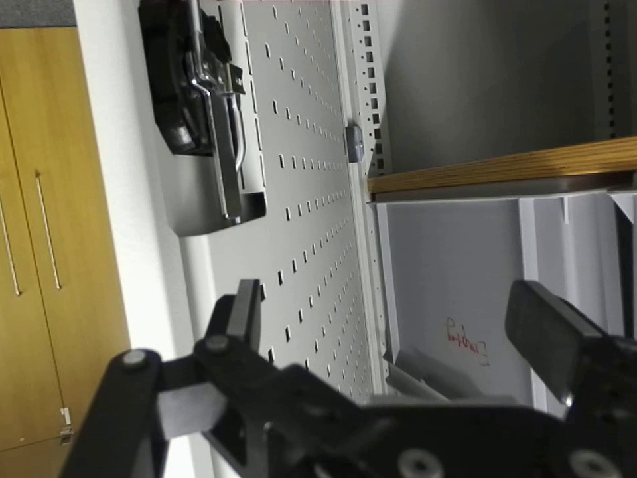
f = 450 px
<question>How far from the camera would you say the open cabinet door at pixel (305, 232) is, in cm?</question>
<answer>39.0 centimeters</answer>
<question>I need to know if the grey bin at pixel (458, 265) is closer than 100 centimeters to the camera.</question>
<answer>yep</answer>
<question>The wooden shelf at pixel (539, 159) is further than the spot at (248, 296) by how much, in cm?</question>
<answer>29.1 centimeters</answer>
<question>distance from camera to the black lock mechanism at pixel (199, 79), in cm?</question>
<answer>20.3 centimeters</answer>
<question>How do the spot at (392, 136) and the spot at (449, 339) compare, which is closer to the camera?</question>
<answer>the spot at (449, 339)</answer>
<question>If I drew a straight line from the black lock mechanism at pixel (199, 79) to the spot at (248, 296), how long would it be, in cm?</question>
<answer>11.2 centimeters</answer>
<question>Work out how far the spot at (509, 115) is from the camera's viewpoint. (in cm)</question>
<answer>90.6 centimeters</answer>
